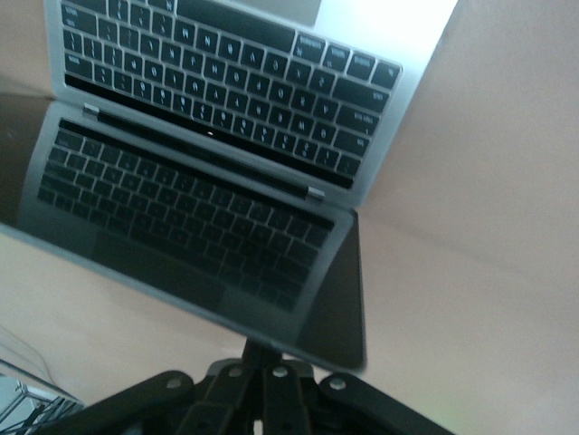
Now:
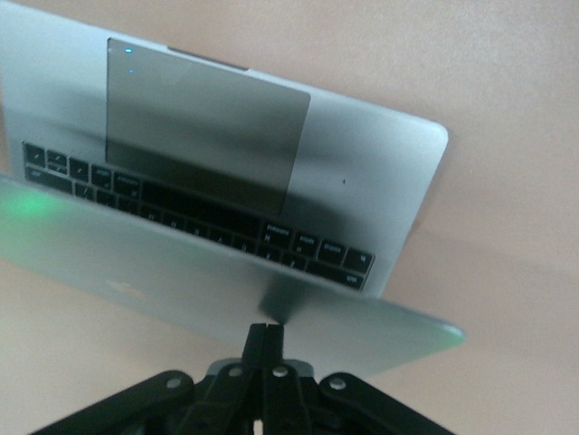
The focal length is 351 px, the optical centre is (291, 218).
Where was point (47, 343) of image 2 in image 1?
hidden
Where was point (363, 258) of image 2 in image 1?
[391, 72]
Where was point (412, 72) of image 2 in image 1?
out of view
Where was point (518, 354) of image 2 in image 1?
[527, 181]
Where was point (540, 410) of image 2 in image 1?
[538, 239]
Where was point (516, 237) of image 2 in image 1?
[543, 49]
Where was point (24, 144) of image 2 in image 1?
out of view
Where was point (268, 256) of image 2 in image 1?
[298, 74]
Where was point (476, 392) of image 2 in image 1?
[482, 223]
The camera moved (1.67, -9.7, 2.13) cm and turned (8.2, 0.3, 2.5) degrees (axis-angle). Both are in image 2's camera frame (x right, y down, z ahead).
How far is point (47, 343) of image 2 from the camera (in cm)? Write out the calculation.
Match in image 1: hidden, so can't triangulate
Estimated depth ≈ 35.4 cm
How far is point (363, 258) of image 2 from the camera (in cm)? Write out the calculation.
Match in image 1: (391, 72)
Lens distortion: small
Corrected for the turn = (391, 72) rotated by (-8.2, -0.3, -2.5) degrees = (379, 124)
Shift in y = 124 − 258 = -134 px
Pixels from centre = 124 − 218 = -94 px
Depth = (focal length × move down − pixels from centre × move ahead) ÷ shift = (351 × (-9.7) − (-94) × 2.13) ÷ (-134) = (-3404.7 − (-200.22)) ÷ (-134) = -3204.48 ÷ (-134) = 23.9 cm
